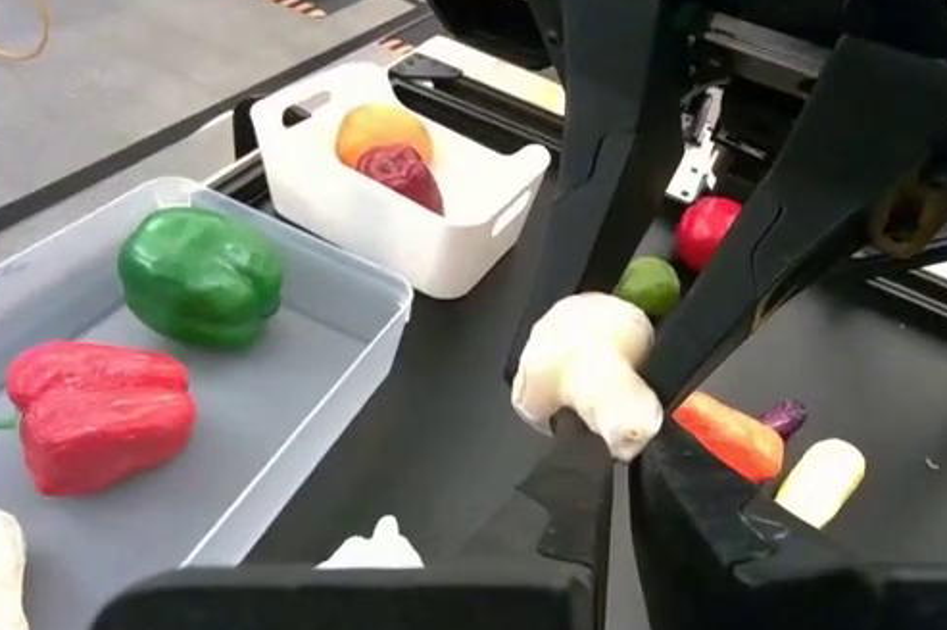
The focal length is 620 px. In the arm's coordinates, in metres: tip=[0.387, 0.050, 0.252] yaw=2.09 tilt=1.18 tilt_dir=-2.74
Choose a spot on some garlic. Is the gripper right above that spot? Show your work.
Garlic: pixel (592, 335)
Where the gripper would land: (619, 437)
Gap right in the picture: about -0.008 m
Gap up in the picture: about 0.012 m
Picture right, in the arm's axes = (cos(yaw), sin(yaw)) = (cos(2.09), sin(2.09)) = (-0.496, 0.868)
Picture up, in the arm's axes = (-sin(yaw), cos(yaw)) = (-0.868, -0.496)
Move = gap right * picture right + gap up * picture up = -0.008 * (-0.496, 0.868) + 0.012 * (-0.868, -0.496) = (-0.006, -0.013) m
Goal = tip + move = (0.387, 0.050) + (-0.006, -0.013) = (0.381, 0.037) m
Distance to move = sqrt((-0.006)^2 + (-0.013)^2) = 0.014 m
Lined up (within 0.02 m)? 0.014 < 0.02, so yes
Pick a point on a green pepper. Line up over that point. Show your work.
Green pepper: pixel (200, 267)
Where the gripper would land: (619, 437)
Gap right in the picture: about -0.175 m
Gap up in the picture: about 0.213 m
Picture right, in the arm's axes = (cos(yaw), sin(yaw)) = (cos(2.09), sin(2.09)) = (-0.496, 0.868)
Picture up, in the arm's axes = (-sin(yaw), cos(yaw)) = (-0.868, -0.496)
Move = gap right * picture right + gap up * picture up = -0.175 * (-0.496, 0.868) + 0.213 * (-0.868, -0.496) = (-0.098, -0.258) m
Goal = tip + move = (0.387, 0.050) + (-0.098, -0.258) = (0.289, -0.208) m
Distance to move = sqrt((-0.098)^2 + (-0.258)^2) = 0.276 m
Lined up before moving (within 0.02 m)? 0.276 >= 0.02, so no
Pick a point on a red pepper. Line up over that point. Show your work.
Red pepper: pixel (102, 398)
Where the gripper would land: (619, 437)
Gap right in the picture: about -0.186 m
Gap up in the picture: about 0.126 m
Picture right, in the arm's axes = (cos(yaw), sin(yaw)) = (cos(2.09), sin(2.09)) = (-0.496, 0.868)
Picture up, in the arm's axes = (-sin(yaw), cos(yaw)) = (-0.868, -0.496)
Move = gap right * picture right + gap up * picture up = -0.186 * (-0.496, 0.868) + 0.126 * (-0.868, -0.496) = (-0.017, -0.224) m
Goal = tip + move = (0.387, 0.050) + (-0.017, -0.224) = (0.370, -0.174) m
Distance to move = sqrt((-0.017)^2 + (-0.224)^2) = 0.225 m
Lined up before moving (within 0.02 m)? 0.225 >= 0.02, so no
